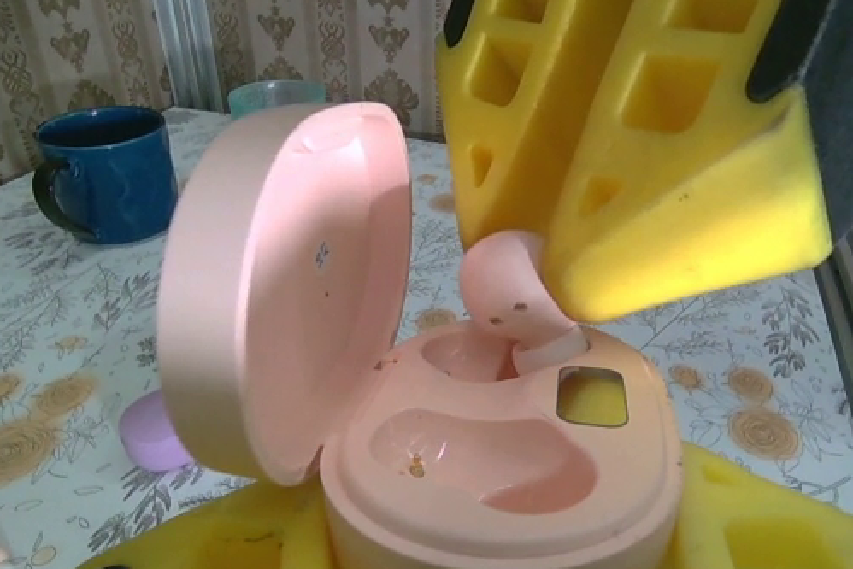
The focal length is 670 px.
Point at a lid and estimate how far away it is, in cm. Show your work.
Position in the image: (282, 284)
Opposite edges: (255, 477), (308, 106)
Size in the image = √((308 − 255)² + (477 − 106)²) = 375 px
Actual size ≈ 3.7 cm
Depth = focal length × actual size / size in the image = 670 × 3.7 / 375 = 6.6 cm
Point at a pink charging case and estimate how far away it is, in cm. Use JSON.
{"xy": [496, 523], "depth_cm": 5.9}
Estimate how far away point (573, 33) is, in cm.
9.5
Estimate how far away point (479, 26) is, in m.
0.104
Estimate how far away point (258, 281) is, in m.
0.064
